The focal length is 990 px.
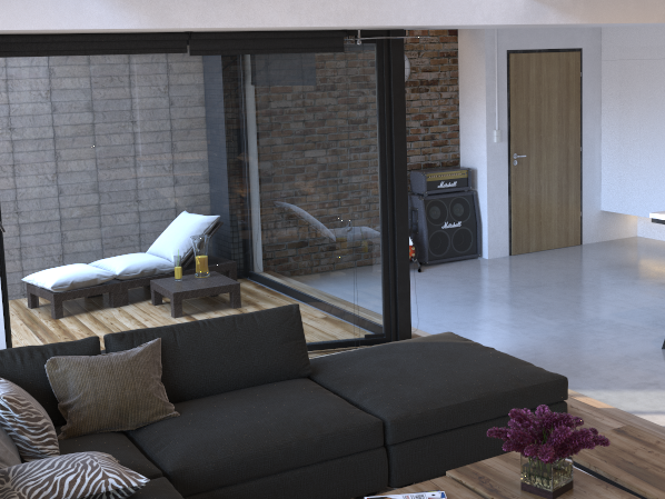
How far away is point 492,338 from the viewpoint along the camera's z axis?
23.9 feet

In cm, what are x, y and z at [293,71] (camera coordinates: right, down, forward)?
(-25, -112, 618)

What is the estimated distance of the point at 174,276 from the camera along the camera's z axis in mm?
6263

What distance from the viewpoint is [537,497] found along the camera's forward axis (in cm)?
339

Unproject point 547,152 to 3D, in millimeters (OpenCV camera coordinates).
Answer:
(2268, -1020, 10290)

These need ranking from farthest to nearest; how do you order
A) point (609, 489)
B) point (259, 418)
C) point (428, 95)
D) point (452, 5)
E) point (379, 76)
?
1. point (428, 95)
2. point (379, 76)
3. point (452, 5)
4. point (259, 418)
5. point (609, 489)

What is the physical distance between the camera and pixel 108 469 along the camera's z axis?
345cm

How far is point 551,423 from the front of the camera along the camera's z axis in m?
3.38

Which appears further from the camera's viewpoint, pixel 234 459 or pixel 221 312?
pixel 221 312

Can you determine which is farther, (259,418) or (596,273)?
(596,273)

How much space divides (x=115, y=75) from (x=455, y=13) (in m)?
2.09

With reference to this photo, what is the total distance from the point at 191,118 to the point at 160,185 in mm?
457

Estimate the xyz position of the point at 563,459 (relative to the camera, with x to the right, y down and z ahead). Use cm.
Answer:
(79, 72, 339)

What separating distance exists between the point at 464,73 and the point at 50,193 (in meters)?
5.31

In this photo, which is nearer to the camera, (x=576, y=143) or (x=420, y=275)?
(x=420, y=275)

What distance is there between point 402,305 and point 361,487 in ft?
8.06

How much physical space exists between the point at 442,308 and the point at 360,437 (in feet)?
13.6

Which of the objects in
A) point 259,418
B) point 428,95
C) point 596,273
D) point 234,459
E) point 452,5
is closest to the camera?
point 234,459

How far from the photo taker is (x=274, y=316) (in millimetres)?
4747

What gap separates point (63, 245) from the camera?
20.0 feet

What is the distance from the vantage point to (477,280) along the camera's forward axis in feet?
30.1

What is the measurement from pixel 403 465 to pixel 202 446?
0.89 metres

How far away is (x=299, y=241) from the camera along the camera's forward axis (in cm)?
638
